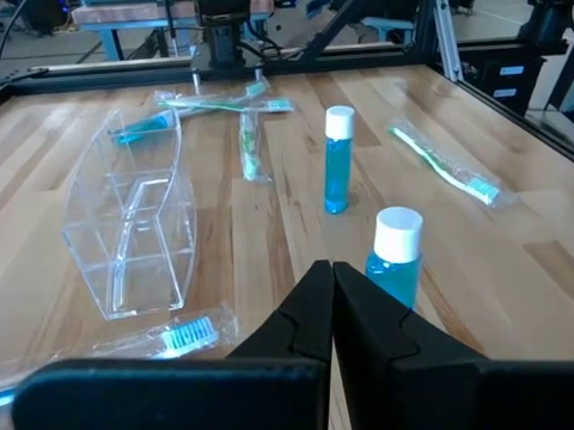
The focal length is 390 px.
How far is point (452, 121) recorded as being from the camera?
1.574 ft

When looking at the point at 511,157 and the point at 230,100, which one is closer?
the point at 511,157

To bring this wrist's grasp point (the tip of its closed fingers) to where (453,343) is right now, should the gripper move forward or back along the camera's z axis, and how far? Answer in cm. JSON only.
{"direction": "back", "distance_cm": 4.7}

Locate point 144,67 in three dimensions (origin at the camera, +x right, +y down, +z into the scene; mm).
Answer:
(-248, -256, 676)

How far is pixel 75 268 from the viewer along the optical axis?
31.0cm

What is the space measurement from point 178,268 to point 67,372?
0.276m

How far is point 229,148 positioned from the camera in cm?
44.8

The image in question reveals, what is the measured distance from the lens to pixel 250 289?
28.3 centimetres

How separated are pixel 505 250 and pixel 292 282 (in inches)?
6.66

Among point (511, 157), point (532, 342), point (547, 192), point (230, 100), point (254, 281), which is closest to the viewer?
point (532, 342)

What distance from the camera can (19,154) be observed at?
459 millimetres

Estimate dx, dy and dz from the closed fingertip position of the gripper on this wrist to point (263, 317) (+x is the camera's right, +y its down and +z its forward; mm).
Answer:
(-28, 49, 153)

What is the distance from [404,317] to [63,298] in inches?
11.20

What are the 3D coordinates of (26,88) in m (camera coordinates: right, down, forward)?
(-0.423, -0.205, 0.633)

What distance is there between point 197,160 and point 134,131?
119 mm

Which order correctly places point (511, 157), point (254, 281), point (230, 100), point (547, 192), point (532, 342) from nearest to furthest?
point (532, 342) → point (254, 281) → point (547, 192) → point (511, 157) → point (230, 100)

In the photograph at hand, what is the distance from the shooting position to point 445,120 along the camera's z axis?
0.484 meters

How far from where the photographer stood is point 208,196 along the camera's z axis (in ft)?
1.237

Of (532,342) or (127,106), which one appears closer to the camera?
(532,342)

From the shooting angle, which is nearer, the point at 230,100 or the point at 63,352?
the point at 63,352

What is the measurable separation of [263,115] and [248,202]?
0.657ft

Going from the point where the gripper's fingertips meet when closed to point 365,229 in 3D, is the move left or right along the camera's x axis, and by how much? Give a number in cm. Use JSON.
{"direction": "right", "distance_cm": 5.4}

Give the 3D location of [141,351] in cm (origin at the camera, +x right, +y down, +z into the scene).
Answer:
(-9.1, 8.5, 24.1)

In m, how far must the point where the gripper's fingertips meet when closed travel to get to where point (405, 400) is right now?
0.057

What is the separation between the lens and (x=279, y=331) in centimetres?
6.7

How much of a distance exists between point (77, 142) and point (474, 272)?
1.517ft

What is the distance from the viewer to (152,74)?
0.650 m
